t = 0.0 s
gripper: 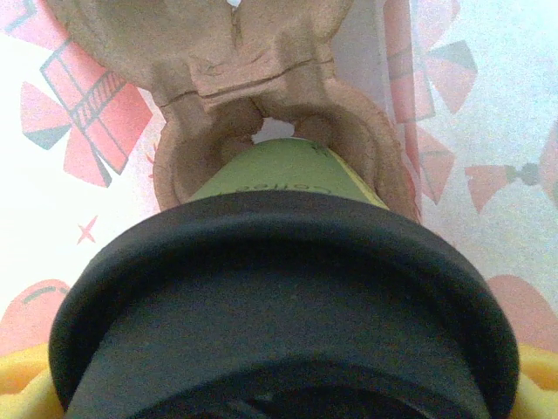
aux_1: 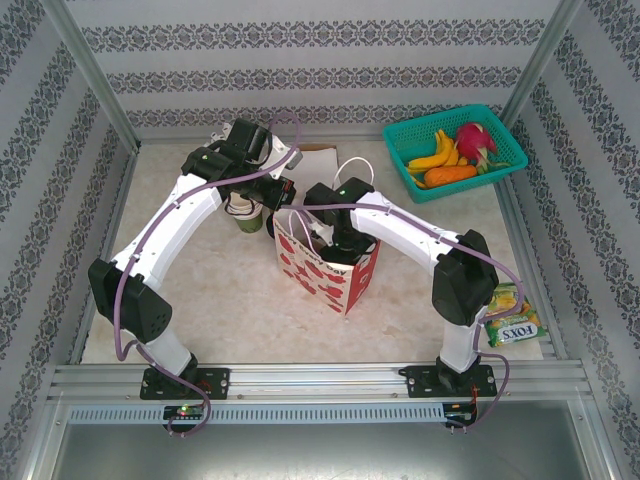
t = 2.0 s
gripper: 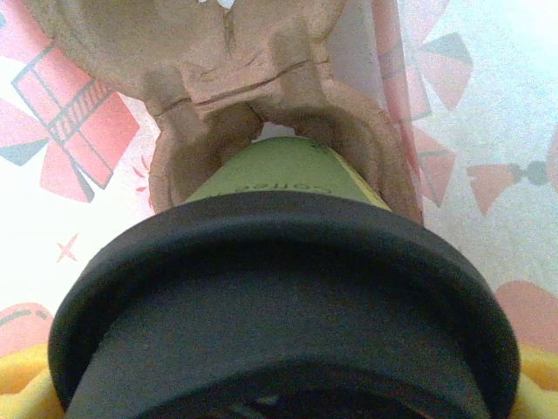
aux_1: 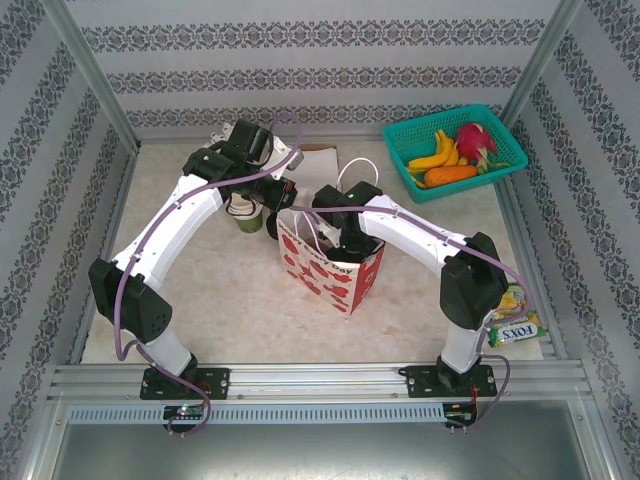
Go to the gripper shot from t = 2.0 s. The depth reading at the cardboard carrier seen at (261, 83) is 12 cm.
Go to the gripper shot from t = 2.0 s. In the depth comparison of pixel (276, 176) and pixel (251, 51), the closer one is pixel (276, 176).
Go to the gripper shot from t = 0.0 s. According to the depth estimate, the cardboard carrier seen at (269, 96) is 14 cm from the camera.
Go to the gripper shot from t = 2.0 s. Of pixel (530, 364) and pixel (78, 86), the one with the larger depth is pixel (78, 86).
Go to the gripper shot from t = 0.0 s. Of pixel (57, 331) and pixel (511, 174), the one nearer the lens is pixel (57, 331).
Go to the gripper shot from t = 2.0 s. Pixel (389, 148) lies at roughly 13 cm from the camera.
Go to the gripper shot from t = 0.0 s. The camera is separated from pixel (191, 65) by 14 cm.
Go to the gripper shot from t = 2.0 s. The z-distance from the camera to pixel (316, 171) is 9 cm.
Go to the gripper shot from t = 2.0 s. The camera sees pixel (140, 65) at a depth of 13 cm.
